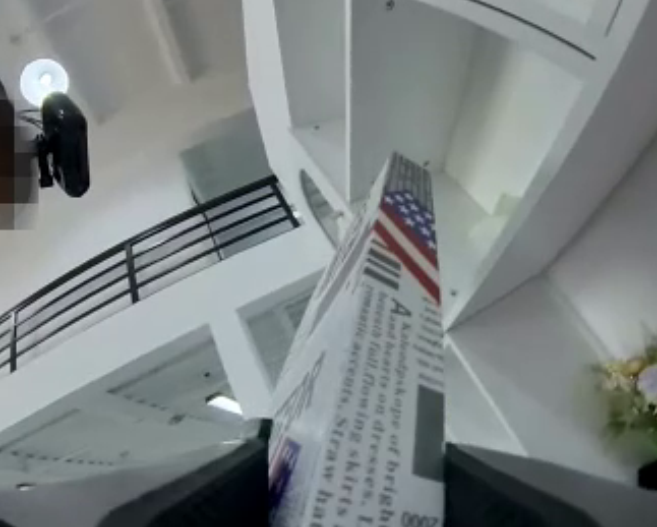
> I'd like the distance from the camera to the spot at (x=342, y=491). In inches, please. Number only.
2.5
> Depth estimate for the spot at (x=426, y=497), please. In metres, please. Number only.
0.067
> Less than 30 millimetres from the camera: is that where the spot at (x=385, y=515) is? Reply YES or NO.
NO
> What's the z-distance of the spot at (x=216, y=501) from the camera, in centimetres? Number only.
6.0
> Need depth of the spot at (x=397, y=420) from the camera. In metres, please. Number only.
0.080
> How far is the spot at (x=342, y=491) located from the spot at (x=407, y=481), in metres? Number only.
0.019
